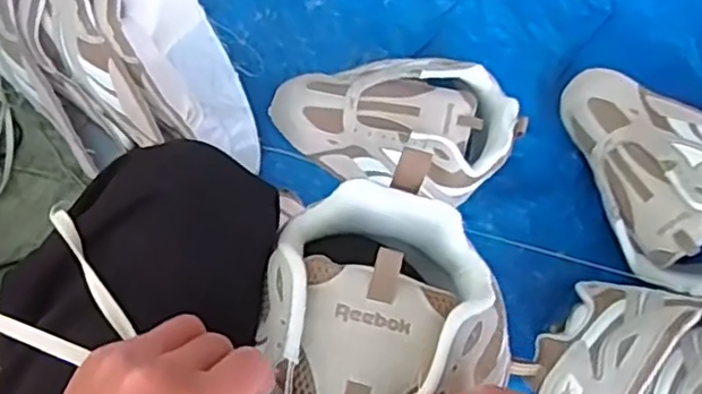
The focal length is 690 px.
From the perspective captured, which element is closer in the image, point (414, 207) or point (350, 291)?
point (350, 291)

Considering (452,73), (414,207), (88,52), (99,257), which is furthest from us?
(452,73)

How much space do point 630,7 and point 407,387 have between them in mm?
698

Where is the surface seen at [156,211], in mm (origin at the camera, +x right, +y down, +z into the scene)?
(-92, 7, 313)

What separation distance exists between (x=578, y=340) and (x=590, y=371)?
0.028m

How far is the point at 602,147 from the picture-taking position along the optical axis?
2.455 feet

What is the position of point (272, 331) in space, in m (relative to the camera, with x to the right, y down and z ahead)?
(-0.038, 0.064, 0.323)

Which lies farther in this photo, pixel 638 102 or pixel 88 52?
pixel 638 102

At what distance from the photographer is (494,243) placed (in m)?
0.773

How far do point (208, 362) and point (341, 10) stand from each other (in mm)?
619

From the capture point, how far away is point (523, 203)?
0.796 metres

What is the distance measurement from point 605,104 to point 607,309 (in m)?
0.223

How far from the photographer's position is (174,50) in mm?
715

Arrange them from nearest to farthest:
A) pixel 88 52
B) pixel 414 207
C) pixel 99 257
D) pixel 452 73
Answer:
1. pixel 99 257
2. pixel 414 207
3. pixel 88 52
4. pixel 452 73

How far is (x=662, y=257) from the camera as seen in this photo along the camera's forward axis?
72.5 cm

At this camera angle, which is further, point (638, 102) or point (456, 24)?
point (456, 24)

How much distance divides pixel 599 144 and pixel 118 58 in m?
0.486

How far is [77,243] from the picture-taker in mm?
311

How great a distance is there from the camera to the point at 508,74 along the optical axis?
2.712 feet

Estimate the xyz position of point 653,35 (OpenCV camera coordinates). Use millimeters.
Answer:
(341, -186, 866)

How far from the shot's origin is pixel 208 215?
0.336 m

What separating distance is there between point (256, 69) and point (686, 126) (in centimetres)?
43.1

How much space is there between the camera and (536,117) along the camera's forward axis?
0.820 meters
